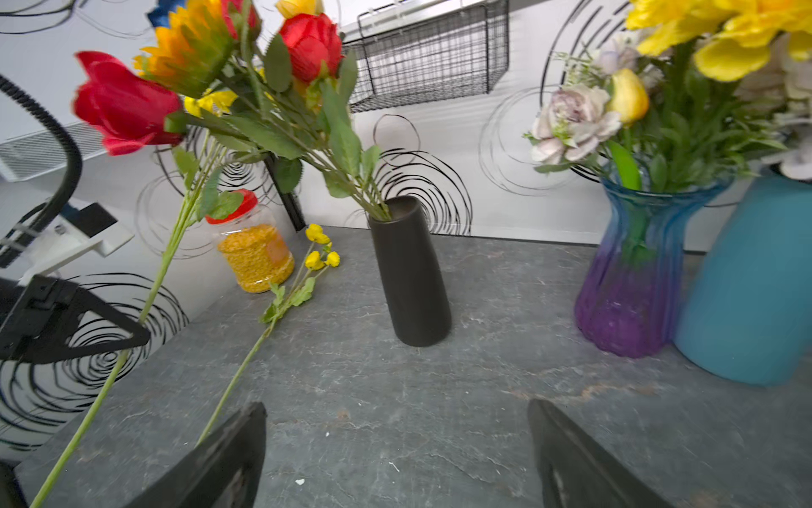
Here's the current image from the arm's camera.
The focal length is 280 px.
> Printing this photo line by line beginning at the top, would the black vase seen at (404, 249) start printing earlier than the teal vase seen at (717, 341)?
yes
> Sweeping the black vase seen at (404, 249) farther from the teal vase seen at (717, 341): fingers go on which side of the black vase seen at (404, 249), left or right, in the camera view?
right
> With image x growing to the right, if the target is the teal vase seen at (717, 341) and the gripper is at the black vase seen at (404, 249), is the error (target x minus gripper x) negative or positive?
positive
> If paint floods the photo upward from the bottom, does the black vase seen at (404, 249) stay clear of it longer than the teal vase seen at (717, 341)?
yes
